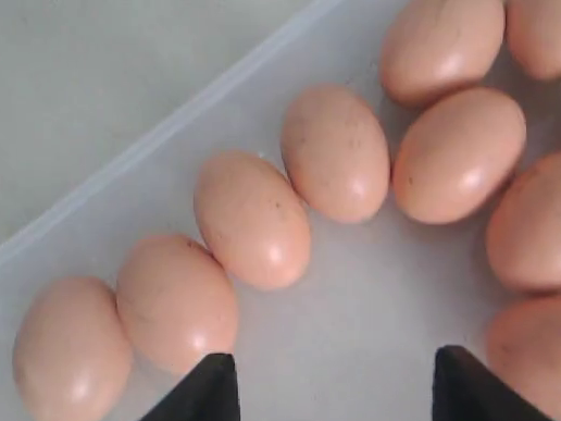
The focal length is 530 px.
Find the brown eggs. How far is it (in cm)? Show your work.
Pixel: (458, 155)
Endpoints: (401, 209), (511, 99)
Size in the image = sqrt((511 - 401)**2 + (209 - 99)**2) = 156 px
True size ~ 5.6 cm
Distance = focal length * true size / size in the image = 530 * 5.6 / 156 = 19.0 cm
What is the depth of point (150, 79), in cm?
26.5
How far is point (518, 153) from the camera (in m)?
0.194
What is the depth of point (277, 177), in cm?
20.5
